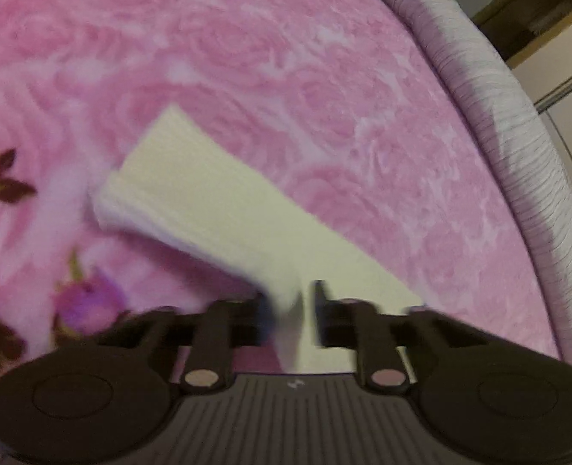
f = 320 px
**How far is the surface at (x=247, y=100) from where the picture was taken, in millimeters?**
202 millimeters

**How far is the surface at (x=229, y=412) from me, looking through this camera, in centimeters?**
5.4 centimeters

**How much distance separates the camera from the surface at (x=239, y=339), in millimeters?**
99 millimeters

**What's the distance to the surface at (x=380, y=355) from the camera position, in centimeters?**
7.2 centimeters

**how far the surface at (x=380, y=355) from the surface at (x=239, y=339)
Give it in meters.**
0.046 meters

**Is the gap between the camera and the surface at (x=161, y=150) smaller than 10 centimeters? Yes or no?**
no

